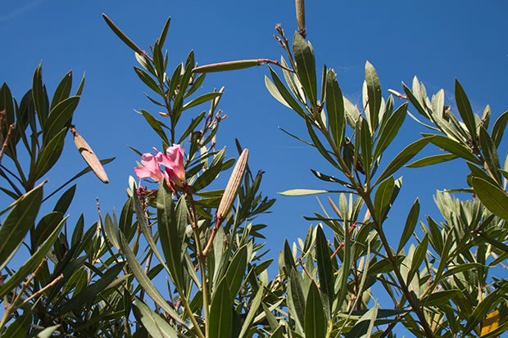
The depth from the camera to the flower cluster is 31.0 inches.
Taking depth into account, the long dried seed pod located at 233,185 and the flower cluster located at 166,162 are 4.3 inches apart.
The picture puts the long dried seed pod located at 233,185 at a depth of 29.2 inches.
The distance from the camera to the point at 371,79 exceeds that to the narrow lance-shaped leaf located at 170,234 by 8.5 inches.
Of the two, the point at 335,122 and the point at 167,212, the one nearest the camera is the point at 167,212.
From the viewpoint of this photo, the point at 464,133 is 41.6 inches away.
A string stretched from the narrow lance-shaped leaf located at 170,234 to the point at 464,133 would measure 24.8 inches.
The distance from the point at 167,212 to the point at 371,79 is 16.2 inches.
